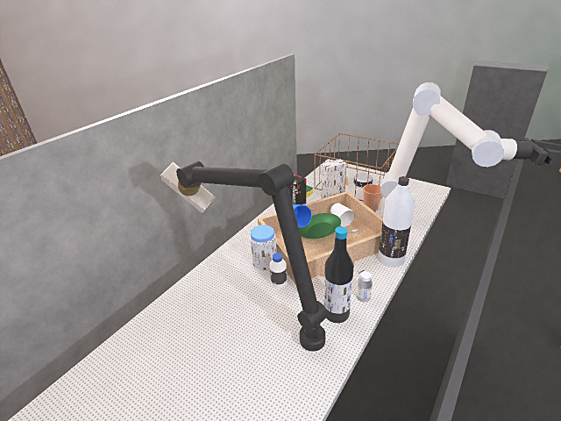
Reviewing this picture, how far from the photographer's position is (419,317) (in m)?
2.147

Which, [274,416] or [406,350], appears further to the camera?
[406,350]

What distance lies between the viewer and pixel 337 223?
1.365 m

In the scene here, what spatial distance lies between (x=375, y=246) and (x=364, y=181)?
45.6cm

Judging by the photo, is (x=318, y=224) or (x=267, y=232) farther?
(x=318, y=224)

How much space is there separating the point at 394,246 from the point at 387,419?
98.9 centimetres

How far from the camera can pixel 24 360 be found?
105.7 cm

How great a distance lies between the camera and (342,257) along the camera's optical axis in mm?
933

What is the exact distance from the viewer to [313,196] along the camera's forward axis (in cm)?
162.3

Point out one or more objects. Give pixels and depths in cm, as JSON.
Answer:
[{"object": "plate", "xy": [321, 225], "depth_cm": 140.3}, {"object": "bottle", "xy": [338, 279], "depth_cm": 95.0}]

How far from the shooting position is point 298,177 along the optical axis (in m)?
1.426

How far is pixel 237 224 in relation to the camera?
176.0 cm

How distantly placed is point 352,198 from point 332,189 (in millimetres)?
106

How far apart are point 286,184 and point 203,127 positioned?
714 mm

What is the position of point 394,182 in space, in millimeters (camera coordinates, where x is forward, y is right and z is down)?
(1294, 403, -97)

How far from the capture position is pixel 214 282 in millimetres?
1200

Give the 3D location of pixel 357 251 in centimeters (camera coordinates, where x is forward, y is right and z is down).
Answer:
(123.3, 25.8, 13.7)

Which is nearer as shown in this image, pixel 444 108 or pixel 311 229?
pixel 444 108
